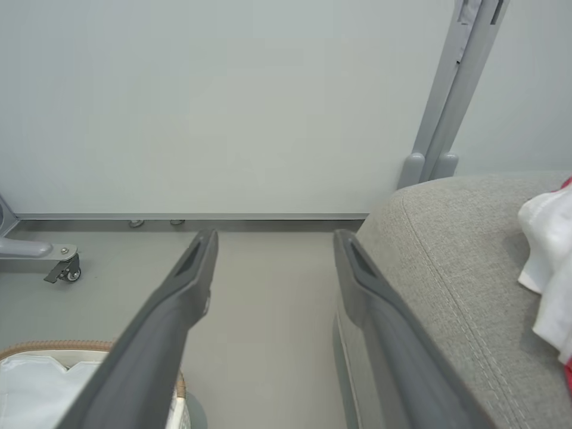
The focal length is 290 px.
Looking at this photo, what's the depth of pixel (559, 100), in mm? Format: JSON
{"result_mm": 536}

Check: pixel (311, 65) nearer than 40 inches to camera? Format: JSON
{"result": true}

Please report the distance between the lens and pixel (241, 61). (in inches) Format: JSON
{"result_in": 18.8}

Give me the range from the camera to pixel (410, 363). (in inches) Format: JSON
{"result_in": 2.5}

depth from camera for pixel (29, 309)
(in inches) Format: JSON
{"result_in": 22.1}

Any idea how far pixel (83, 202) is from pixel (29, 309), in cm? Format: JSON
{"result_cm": 25.4}

